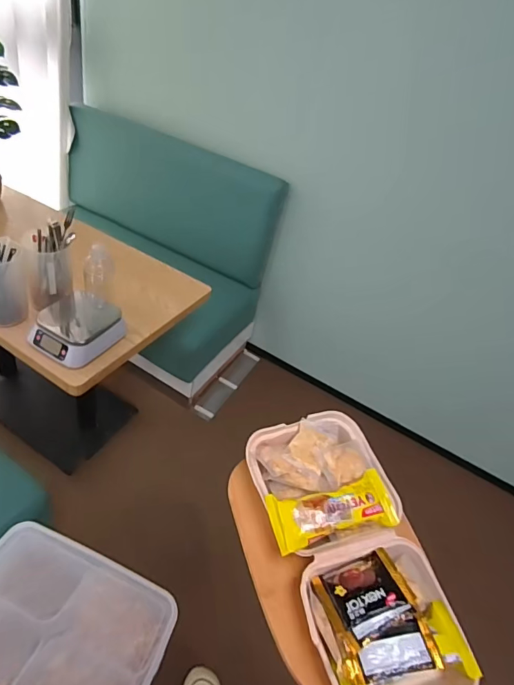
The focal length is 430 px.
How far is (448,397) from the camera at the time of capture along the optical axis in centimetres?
215.5

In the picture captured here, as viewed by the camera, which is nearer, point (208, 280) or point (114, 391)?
point (114, 391)

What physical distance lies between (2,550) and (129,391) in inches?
53.24

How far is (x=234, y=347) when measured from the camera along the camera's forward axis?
86.97 inches

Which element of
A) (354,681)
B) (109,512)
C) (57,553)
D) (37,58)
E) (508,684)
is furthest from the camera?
(508,684)

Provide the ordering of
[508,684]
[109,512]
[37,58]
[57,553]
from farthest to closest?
[508,684], [37,58], [109,512], [57,553]

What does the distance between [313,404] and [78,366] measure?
1404 millimetres

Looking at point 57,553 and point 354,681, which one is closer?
point 354,681

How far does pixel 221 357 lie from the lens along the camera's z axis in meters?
2.179

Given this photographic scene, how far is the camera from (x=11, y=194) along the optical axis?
167.6cm

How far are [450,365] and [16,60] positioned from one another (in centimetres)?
226.4

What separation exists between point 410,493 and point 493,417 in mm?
506

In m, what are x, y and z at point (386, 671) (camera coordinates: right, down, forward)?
(0.112, 0.292, 0.403)

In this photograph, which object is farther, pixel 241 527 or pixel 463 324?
pixel 463 324

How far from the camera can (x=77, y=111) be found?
1.859 m

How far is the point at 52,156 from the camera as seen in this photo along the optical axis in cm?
194.3

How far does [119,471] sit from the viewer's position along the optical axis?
1690 millimetres

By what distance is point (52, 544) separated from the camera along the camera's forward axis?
50.5 cm

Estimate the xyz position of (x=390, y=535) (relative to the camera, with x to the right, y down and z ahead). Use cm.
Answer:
(13.9, 20.5, 48.2)

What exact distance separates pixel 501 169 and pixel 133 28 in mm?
1622

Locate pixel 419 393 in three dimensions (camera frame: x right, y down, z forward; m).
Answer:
(0.775, 0.246, 2.213)

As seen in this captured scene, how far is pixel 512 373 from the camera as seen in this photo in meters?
1.965

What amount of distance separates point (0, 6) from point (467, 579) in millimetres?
2927
